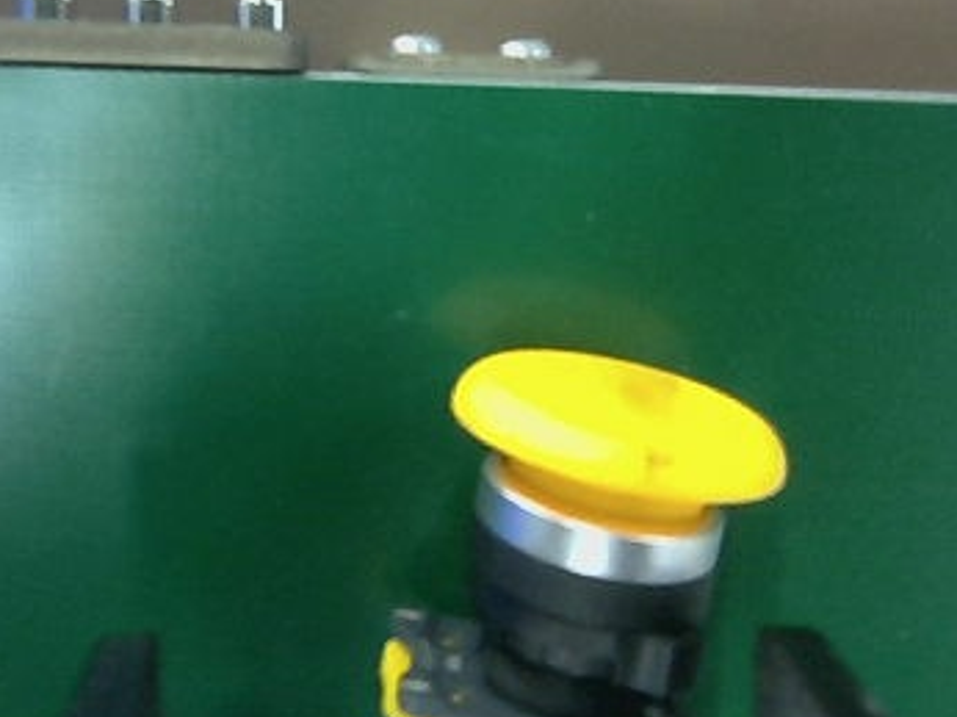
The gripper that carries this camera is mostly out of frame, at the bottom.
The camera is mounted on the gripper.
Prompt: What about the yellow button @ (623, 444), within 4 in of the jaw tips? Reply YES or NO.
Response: YES

